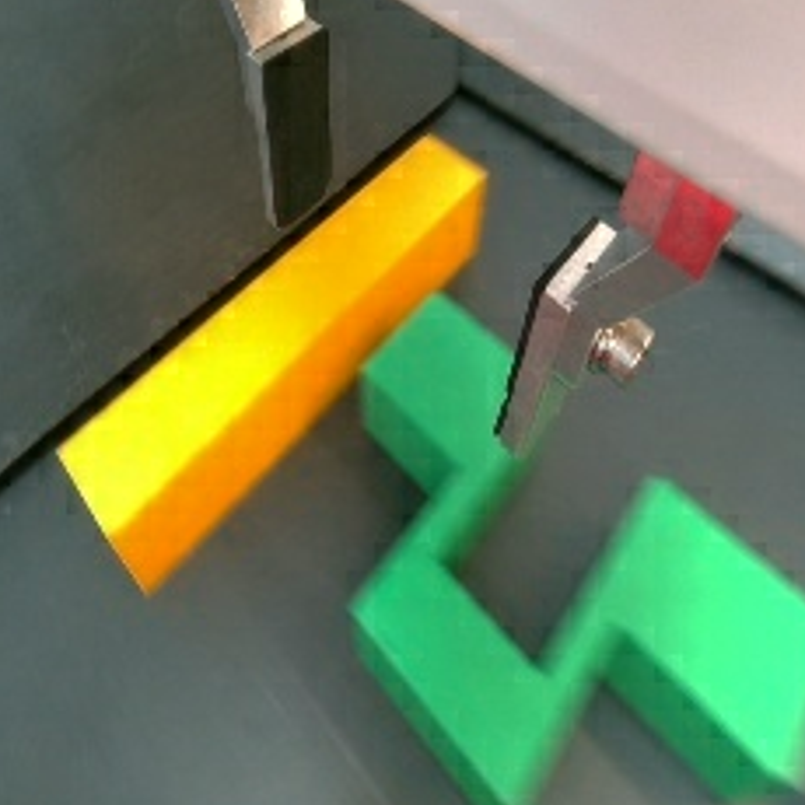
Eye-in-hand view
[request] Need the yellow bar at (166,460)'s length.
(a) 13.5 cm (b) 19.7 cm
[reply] b
